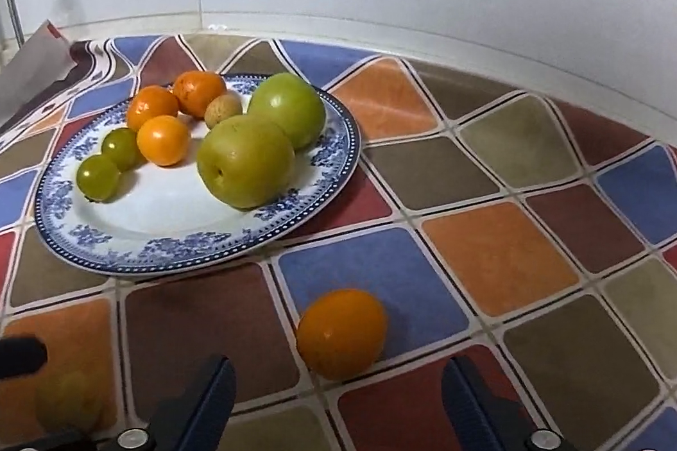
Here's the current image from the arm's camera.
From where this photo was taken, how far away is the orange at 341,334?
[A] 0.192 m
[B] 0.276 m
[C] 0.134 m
C

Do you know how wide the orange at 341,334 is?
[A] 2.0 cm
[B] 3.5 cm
B

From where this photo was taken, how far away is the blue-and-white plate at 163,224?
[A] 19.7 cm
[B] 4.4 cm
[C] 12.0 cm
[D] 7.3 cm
A

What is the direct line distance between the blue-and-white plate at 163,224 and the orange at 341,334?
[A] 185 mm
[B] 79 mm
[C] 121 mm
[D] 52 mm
C

